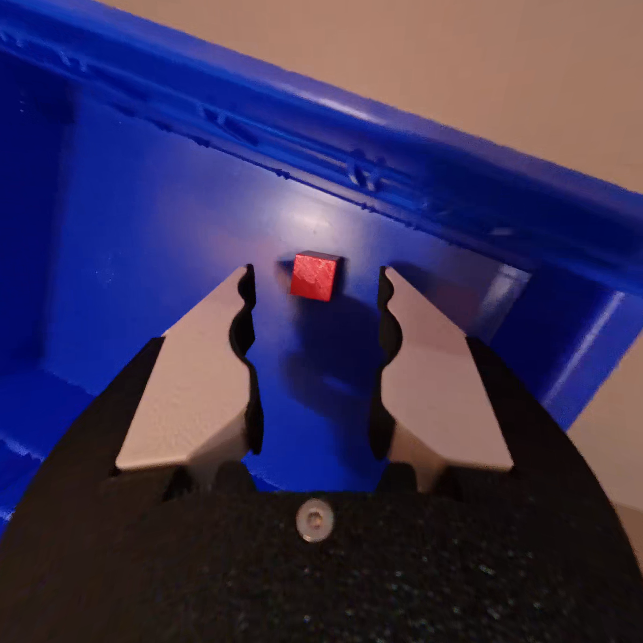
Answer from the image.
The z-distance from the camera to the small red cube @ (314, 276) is 149 mm.
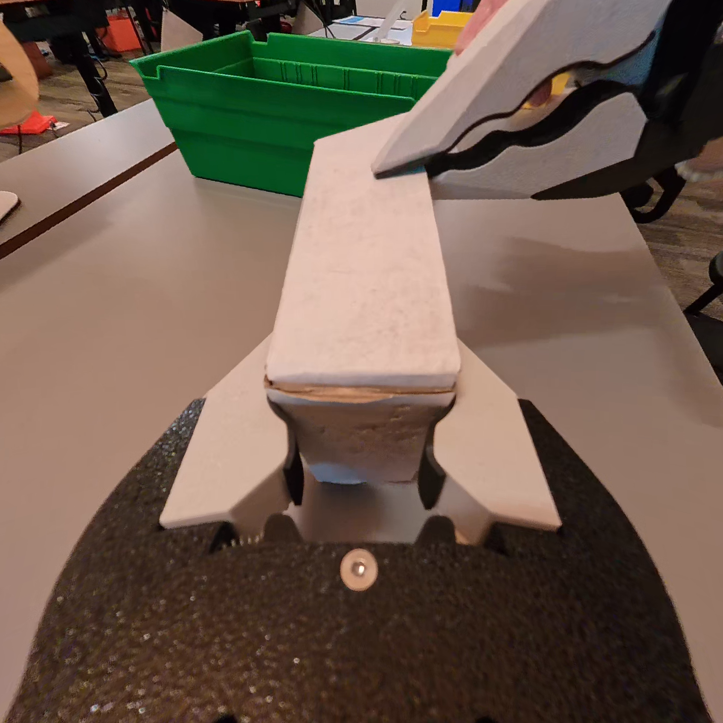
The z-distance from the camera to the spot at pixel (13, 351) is 211 mm.
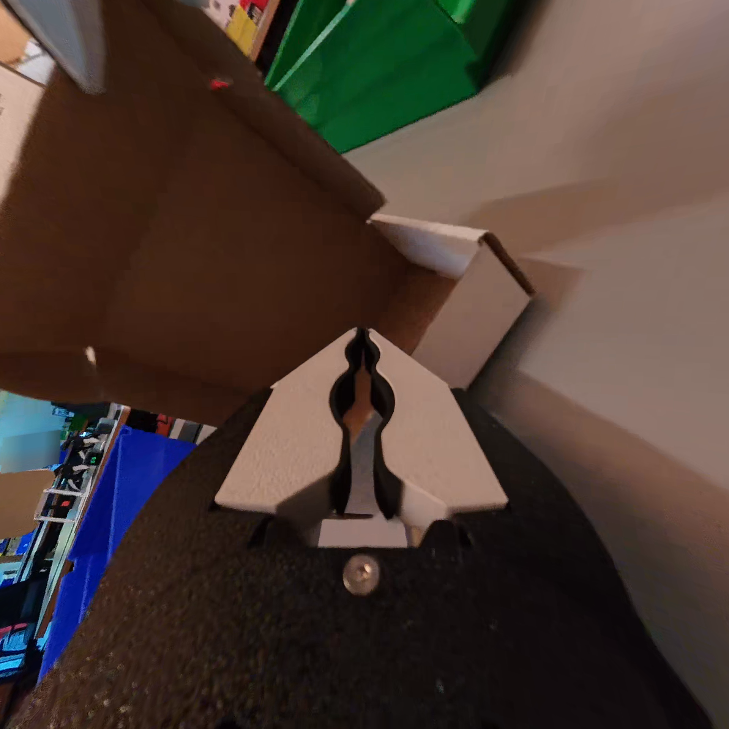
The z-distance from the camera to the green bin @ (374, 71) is 251 mm.
